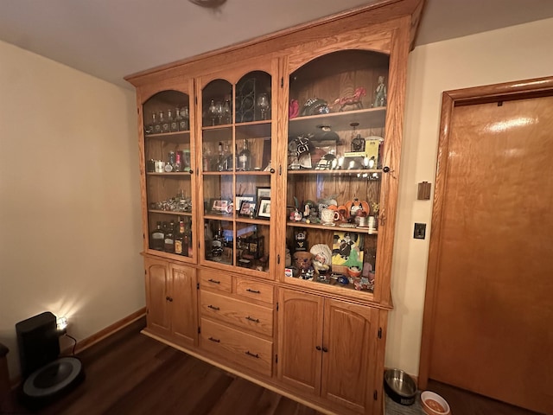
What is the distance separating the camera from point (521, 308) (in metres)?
1.43

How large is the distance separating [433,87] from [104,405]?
121 inches

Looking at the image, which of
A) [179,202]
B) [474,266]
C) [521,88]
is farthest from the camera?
[179,202]

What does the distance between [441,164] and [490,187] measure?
356 millimetres

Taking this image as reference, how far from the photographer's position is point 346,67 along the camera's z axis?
1.40 metres

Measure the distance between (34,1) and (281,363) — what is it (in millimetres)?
2576

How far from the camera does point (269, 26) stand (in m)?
1.29

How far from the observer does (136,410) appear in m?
1.44

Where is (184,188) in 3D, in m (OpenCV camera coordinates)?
(-0.87, -0.18, 2.05)

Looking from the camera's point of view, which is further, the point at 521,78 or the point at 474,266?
the point at 474,266

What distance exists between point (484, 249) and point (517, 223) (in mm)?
241

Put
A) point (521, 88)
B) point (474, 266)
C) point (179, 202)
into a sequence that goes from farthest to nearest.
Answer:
point (179, 202) > point (474, 266) > point (521, 88)

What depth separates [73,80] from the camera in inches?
70.9

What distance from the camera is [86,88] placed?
6.20 feet

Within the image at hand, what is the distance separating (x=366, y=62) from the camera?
131 centimetres

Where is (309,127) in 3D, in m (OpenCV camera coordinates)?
(0.23, -0.55, 1.49)

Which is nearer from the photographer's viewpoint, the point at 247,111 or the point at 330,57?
the point at 330,57

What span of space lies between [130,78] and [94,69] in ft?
0.85

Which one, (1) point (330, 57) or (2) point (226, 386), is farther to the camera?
(2) point (226, 386)

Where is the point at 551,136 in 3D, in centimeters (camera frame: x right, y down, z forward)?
(165, -43, 130)

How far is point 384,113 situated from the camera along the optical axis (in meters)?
1.25

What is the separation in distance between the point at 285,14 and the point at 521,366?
2668 mm

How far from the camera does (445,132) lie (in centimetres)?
143
